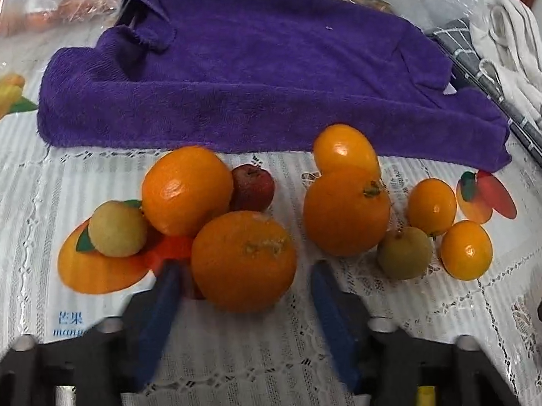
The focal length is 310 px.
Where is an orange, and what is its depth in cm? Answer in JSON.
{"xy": [243, 261], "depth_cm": 10.3}
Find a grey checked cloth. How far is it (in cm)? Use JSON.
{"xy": [452, 35], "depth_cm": 32.0}
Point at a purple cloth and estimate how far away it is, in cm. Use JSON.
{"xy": [215, 65], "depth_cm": 21.5}
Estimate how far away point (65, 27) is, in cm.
23.5
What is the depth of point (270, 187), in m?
0.14
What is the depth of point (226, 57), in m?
0.22
